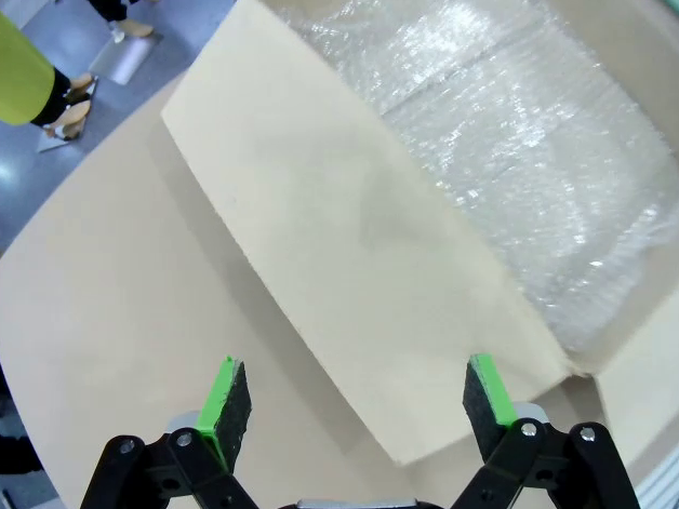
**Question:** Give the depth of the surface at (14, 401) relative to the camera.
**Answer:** approximately 32.3 centimetres

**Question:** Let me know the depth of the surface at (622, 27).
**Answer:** approximately 23.6 centimetres

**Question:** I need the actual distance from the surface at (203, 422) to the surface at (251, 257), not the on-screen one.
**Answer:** approximately 15.9 centimetres

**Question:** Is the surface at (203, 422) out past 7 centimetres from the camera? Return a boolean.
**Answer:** true

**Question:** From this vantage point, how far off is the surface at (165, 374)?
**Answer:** approximately 30.7 centimetres

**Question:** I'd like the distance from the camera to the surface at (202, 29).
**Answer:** approximately 147.6 centimetres

